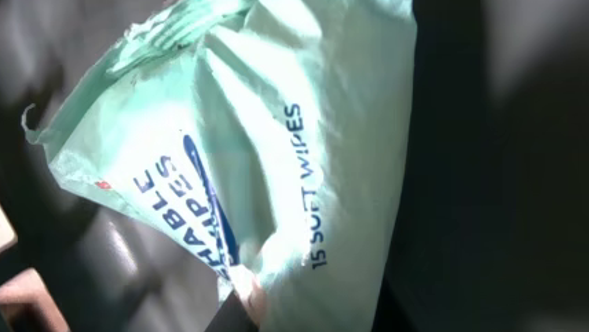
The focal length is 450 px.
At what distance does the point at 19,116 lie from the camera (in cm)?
12.5

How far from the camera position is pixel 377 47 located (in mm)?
68

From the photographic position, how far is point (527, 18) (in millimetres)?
72

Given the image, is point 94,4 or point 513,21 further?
point 94,4

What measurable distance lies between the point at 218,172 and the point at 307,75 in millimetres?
22

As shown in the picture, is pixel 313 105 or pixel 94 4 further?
pixel 94 4

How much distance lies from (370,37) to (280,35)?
0.046 ft

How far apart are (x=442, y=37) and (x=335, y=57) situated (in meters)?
0.026

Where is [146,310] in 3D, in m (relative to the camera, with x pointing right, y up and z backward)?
(-0.047, -0.046, -0.148)

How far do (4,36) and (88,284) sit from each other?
0.253 ft

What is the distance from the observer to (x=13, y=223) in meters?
0.133

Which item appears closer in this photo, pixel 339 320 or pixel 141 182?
pixel 339 320

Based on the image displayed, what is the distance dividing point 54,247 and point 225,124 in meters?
0.095

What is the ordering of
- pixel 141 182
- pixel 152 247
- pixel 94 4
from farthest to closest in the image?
pixel 152 247 → pixel 94 4 → pixel 141 182

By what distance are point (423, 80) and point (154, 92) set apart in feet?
0.170

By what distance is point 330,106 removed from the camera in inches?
2.59

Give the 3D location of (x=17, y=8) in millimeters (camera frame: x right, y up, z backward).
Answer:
(-74, 42, -118)

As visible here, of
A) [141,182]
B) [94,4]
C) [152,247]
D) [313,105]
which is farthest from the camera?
[152,247]

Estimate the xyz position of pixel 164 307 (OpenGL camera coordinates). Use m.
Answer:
(-0.041, -0.045, -0.146)

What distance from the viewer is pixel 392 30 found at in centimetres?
6.9

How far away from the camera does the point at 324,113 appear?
6.6cm

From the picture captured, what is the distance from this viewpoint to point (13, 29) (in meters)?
0.119

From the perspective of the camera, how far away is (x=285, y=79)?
6.8 centimetres
